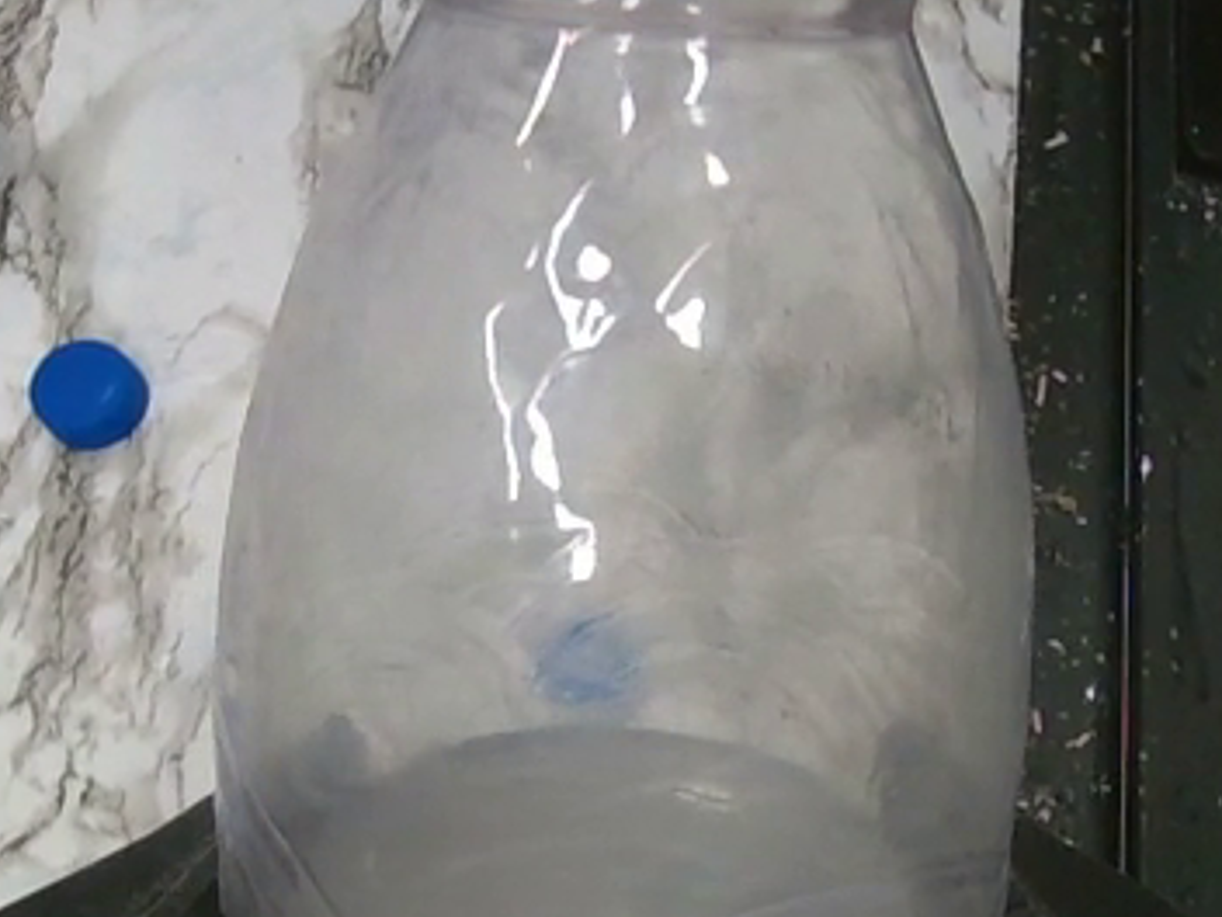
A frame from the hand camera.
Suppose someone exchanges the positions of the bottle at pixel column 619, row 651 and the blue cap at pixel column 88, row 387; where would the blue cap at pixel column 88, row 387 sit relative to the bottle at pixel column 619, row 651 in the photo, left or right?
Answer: right
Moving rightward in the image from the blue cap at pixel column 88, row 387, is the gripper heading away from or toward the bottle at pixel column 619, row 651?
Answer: toward
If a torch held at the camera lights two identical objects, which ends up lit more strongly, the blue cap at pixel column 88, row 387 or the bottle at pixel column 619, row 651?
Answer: the bottle
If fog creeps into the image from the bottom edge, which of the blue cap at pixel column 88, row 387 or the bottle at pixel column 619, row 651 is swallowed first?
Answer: the bottle
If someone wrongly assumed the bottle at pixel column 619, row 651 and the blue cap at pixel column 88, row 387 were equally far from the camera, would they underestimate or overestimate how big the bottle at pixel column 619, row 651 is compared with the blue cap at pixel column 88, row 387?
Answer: overestimate
